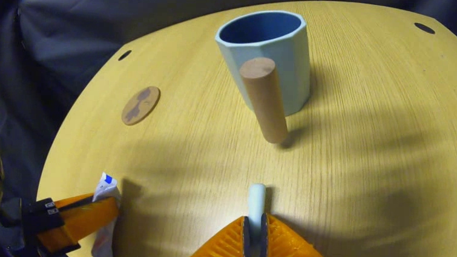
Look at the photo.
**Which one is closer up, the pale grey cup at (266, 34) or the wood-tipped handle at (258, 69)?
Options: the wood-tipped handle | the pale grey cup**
the wood-tipped handle

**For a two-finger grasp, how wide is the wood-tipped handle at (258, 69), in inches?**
0.8 in

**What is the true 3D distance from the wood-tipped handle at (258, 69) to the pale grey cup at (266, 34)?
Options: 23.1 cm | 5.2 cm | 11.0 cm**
11.0 cm

